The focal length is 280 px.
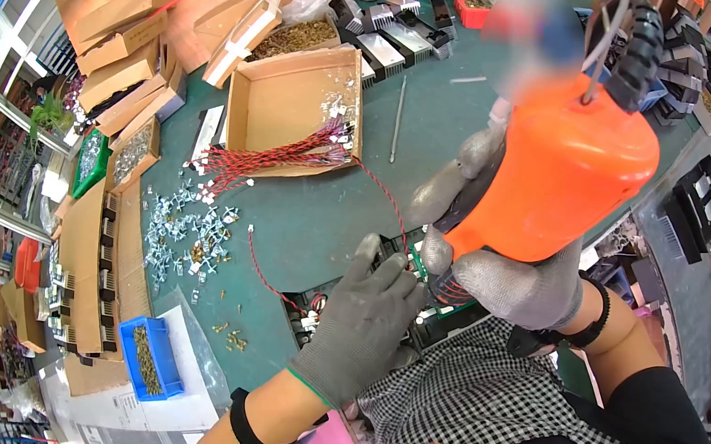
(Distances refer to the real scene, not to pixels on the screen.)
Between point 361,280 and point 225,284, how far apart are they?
10.37 inches

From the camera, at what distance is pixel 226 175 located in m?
0.415

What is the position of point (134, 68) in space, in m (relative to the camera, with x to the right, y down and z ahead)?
(-0.481, -0.329, 0.402)

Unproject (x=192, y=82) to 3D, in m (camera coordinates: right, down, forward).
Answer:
(-0.453, -0.383, 0.621)

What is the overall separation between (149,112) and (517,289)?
0.797 m

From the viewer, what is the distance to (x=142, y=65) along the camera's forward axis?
1.351 feet

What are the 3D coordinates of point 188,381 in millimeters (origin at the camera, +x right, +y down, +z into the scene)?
(-287, 269, 365)

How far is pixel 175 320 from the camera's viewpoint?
0.407 m

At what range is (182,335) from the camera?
1.298 feet

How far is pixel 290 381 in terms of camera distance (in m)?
0.197

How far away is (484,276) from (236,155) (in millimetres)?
411

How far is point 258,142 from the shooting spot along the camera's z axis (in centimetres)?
44.3

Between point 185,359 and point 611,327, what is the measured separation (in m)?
0.587

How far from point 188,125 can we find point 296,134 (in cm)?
32.6

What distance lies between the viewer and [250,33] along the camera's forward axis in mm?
443

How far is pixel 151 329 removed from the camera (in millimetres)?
356

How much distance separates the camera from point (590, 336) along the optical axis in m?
0.173

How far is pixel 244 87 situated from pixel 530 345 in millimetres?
549
